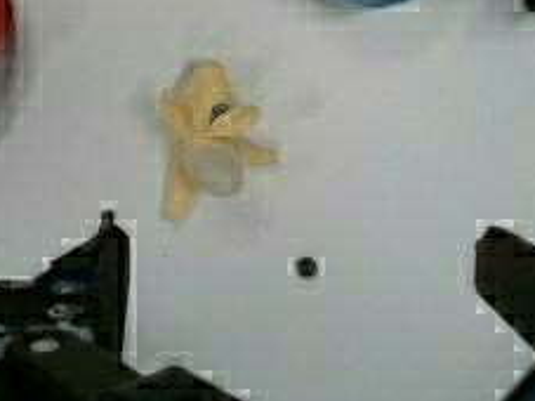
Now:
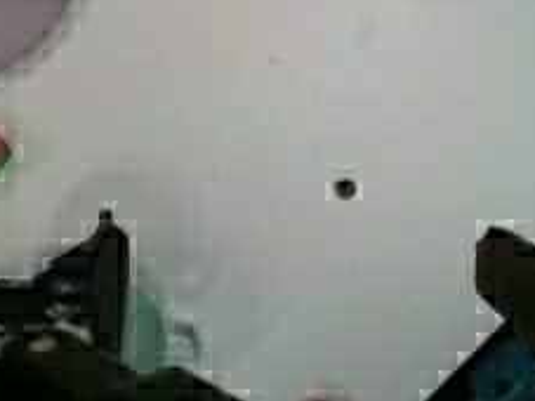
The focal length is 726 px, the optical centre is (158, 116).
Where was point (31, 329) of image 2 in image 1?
on the gripper
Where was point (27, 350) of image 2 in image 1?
on the gripper
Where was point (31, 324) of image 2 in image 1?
on the gripper
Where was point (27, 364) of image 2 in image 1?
on the gripper
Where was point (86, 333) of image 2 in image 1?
on the gripper
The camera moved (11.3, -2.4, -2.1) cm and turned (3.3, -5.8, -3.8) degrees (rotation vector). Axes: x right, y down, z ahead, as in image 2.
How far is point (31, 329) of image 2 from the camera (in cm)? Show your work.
Match in image 1: it moves with the camera, so can't triangulate
Estimated depth ~ 10.8 cm
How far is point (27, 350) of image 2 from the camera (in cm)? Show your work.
Match in image 1: it moves with the camera, so can't triangulate
Estimated depth ~ 10.1 cm
